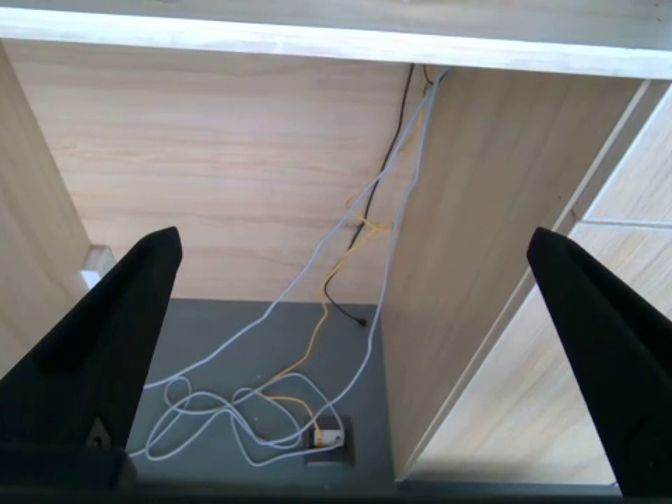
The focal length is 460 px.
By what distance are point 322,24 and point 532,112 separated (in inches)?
12.00

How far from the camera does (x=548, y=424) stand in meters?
0.71

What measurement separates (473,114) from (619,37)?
35.9 cm

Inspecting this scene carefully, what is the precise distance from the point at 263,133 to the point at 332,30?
2.128 ft

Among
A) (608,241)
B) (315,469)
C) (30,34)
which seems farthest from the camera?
(315,469)

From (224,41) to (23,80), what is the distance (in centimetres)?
74.7

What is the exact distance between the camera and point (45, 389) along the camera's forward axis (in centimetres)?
7.5

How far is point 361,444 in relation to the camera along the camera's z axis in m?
1.06

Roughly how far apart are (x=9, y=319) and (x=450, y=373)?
0.75 m

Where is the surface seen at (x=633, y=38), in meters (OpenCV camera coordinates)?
(0.181, -0.130, 0.297)

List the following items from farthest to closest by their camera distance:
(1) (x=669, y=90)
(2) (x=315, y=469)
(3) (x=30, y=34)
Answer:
1. (2) (x=315, y=469)
2. (1) (x=669, y=90)
3. (3) (x=30, y=34)

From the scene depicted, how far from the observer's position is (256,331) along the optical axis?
47.71 inches

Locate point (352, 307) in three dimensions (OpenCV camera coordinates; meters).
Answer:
(0.044, 0.150, 1.271)

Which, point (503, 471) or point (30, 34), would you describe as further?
point (503, 471)

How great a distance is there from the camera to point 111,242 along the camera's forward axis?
1115 millimetres

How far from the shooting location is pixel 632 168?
1.155 feet

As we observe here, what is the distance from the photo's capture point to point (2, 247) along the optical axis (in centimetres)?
79.5

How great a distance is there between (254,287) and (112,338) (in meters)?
1.16

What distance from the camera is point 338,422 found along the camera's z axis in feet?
3.53

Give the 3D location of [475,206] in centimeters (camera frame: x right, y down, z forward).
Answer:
(18.6, -6.0, 63.9)

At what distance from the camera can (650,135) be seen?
13.02 inches

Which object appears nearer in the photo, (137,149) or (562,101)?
(562,101)

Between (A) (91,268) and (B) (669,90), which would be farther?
(A) (91,268)
